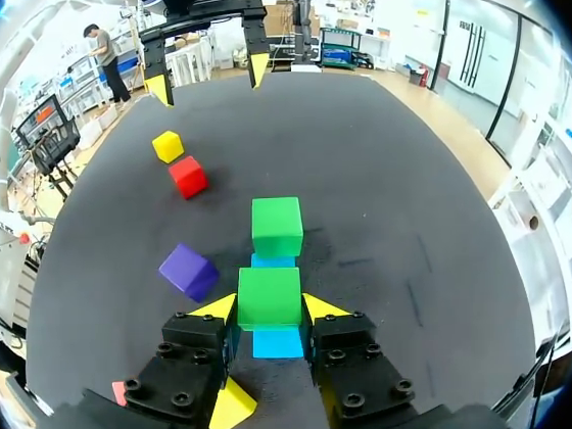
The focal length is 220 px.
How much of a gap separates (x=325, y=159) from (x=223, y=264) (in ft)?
0.559

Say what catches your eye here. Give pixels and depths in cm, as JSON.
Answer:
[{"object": "green cube", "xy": [271, 295], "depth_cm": 9.3}]

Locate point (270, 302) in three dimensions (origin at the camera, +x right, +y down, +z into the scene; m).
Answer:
(-0.007, 0.039, 0.091)

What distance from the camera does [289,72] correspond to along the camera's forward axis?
491 mm

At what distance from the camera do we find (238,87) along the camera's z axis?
1.385ft

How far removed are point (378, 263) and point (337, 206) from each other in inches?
2.74

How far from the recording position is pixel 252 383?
0.116m

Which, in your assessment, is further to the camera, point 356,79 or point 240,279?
point 356,79

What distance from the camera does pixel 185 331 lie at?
0.062 meters

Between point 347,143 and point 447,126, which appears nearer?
point 347,143

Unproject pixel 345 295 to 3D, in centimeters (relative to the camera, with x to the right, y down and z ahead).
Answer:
(4.8, 6.4, 15.8)

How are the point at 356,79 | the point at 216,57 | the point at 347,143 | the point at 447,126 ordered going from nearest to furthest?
the point at 347,143 < the point at 356,79 < the point at 447,126 < the point at 216,57

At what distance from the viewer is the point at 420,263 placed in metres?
0.173

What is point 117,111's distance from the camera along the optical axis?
237.5cm

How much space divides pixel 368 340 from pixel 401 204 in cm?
18.8

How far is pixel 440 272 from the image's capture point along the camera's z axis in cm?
16.6

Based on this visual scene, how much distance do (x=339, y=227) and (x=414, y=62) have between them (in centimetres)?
520.7

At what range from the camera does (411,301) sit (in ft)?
0.496
